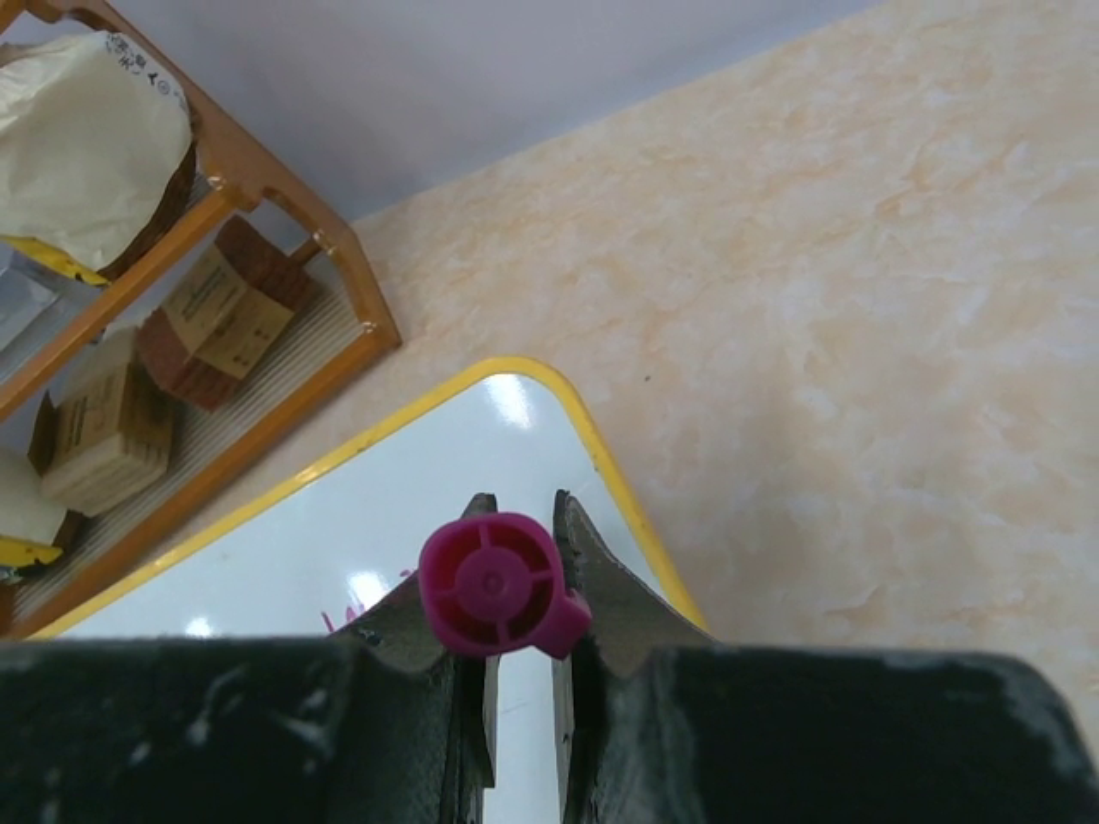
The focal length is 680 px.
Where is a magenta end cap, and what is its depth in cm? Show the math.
Location: (493, 596)
Edges: (419, 586), (564, 586)
Size in the image = 564 - 419 = 145 px
Real size: about 1.6 cm
Depth = focal length * real size / size in the image = 680 * 1.6 / 145 = 7.5 cm
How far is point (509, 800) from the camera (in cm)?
22.5
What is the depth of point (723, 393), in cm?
37.7
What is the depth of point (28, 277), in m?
0.495
